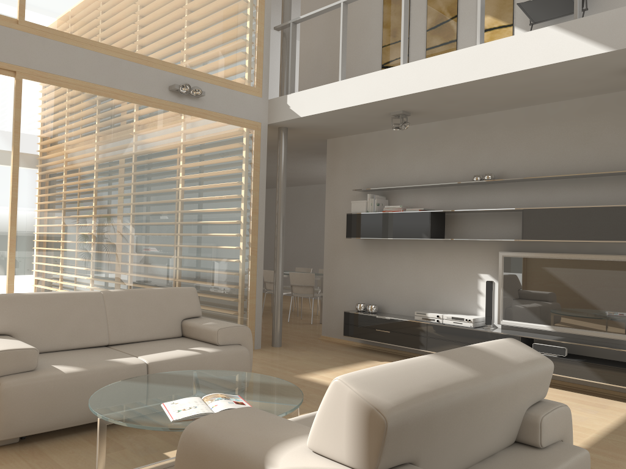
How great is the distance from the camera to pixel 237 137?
20.4 feet

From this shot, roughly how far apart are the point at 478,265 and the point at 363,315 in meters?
1.48

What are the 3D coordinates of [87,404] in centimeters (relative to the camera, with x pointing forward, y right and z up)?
(342, -143, -108)

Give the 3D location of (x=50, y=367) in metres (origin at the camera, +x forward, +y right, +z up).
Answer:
(3.44, -1.66, -0.85)

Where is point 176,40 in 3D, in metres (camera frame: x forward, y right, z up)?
(5.66, -1.42, 2.03)

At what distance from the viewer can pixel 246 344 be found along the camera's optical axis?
452 centimetres

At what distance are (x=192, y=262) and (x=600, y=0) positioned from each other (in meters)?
4.70

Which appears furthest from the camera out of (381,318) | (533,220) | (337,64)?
(337,64)

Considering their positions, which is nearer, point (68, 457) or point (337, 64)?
point (68, 457)

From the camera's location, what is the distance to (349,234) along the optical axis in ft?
21.7

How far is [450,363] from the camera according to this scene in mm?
2007

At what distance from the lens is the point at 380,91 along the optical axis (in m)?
5.34

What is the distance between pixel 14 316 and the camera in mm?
3776

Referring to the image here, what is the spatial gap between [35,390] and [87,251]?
1991mm

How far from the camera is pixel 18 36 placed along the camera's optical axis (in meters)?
4.58

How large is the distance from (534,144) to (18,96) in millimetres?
4754

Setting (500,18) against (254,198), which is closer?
(500,18)

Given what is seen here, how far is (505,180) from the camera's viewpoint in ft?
17.6

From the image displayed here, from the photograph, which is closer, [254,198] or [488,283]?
[488,283]

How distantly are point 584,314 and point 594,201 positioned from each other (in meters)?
1.03

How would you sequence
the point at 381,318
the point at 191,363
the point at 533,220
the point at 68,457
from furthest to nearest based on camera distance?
the point at 381,318 → the point at 533,220 → the point at 191,363 → the point at 68,457

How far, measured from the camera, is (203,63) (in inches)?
232

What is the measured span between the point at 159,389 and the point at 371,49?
17.0 ft
